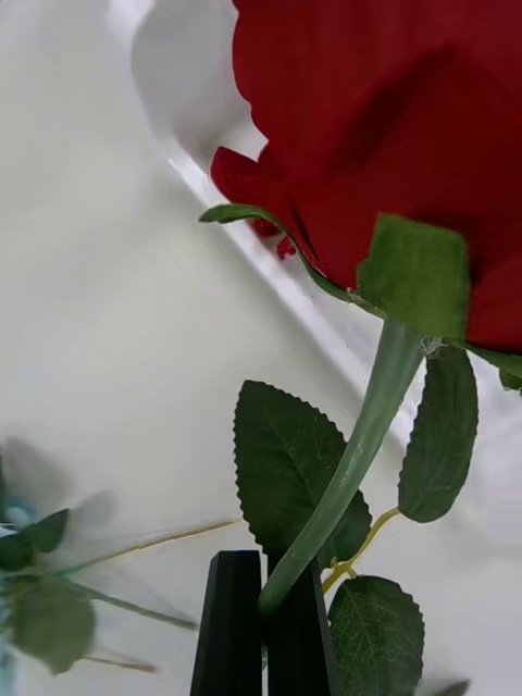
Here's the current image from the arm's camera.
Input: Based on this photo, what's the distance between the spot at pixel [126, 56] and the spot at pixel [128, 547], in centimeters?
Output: 40.0 cm
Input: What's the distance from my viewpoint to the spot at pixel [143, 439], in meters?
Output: 0.361 m
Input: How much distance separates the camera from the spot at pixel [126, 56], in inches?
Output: 10.6 in
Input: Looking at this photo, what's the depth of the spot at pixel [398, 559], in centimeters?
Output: 36.5 cm
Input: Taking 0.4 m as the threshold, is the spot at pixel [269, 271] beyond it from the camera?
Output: no
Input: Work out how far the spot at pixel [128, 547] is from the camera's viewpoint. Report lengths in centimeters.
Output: 40.2 cm
